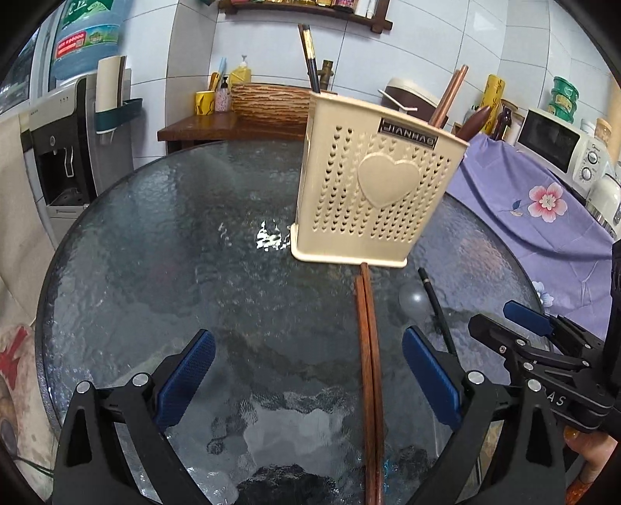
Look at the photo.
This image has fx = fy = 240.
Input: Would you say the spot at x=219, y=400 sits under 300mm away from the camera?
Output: yes
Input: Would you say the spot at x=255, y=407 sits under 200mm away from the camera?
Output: yes
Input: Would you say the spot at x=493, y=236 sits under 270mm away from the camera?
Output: no
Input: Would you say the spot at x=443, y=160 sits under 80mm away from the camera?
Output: no
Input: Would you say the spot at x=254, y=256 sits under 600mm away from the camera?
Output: yes
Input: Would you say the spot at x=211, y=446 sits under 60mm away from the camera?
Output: no
